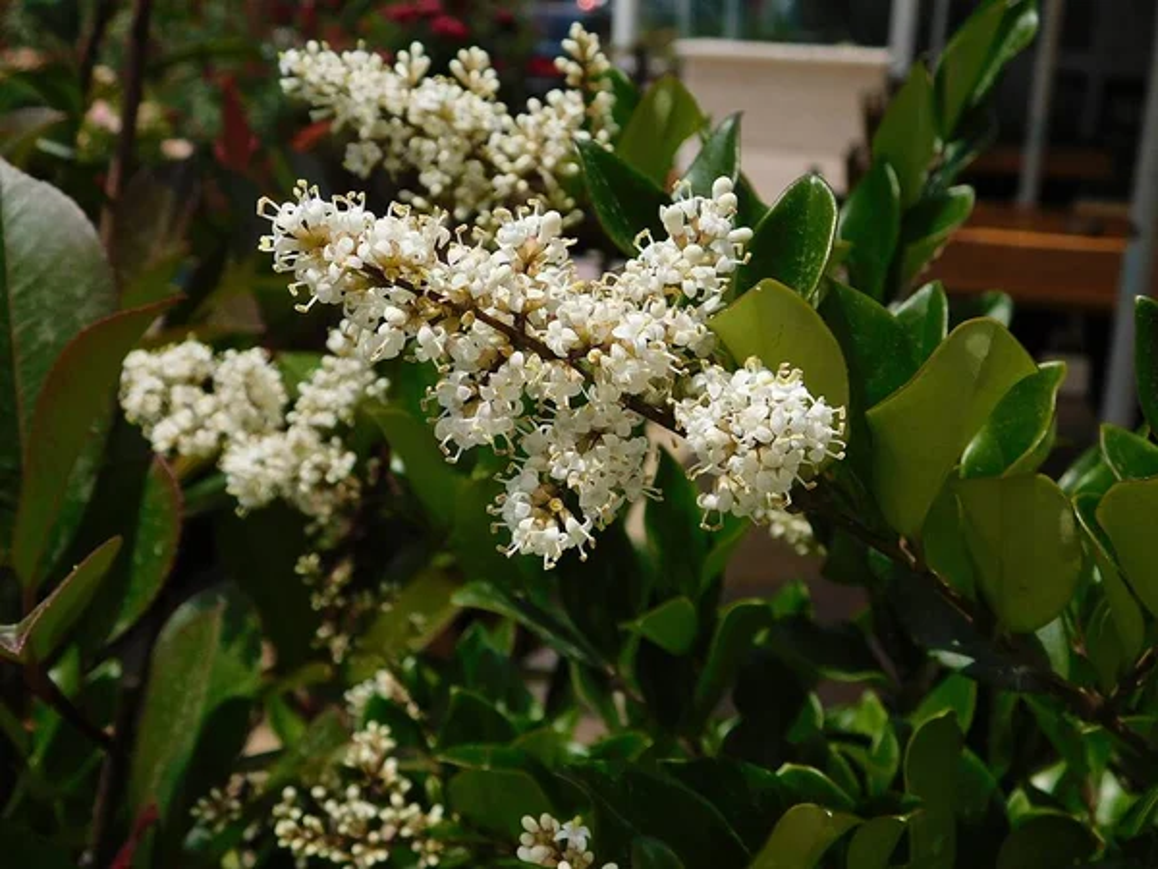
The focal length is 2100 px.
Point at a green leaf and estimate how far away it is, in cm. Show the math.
Location: (70, 427)
Edges: (16, 570), (120, 311)
Size in the image = √((120 - 16)² + (570 - 311)²) = 279 px
Actual size ≈ 6.4 cm
Distance from the camera = focal length · actual size / size in the image = 2100 · 6.4 / 279 = 48.2 cm
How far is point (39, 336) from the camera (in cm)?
52.6
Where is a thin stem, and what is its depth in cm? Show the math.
Location: (64, 705)
Edges: (26, 669), (110, 752)
Size in the image = √((110 - 26)² + (752 - 669)²) = 118 px
Actual size ≈ 2.8 cm
Distance from the camera = focal length · actual size / size in the image = 2100 · 2.8 / 118 = 49.8 cm
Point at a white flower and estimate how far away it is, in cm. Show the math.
Location: (458, 122)
Edges: (284, 87), (605, 141)
Size in the image = √((605 - 284)² + (141 - 87)²) = 326 px
Actual size ≈ 7.8 cm
Distance from the camera = focal length · actual size / size in the image = 2100 · 7.8 / 326 = 50.2 cm
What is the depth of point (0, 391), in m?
0.525
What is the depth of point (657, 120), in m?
0.537
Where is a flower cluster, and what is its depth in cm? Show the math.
Location: (566, 352)
Edges: (259, 207), (827, 456)
Size in the image = √((827 - 259)² + (456 - 207)²) = 620 px
Actual size ≈ 11.6 cm
Distance from the camera = focal length · actual size / size in the image = 2100 · 11.6 / 620 = 39.3 cm
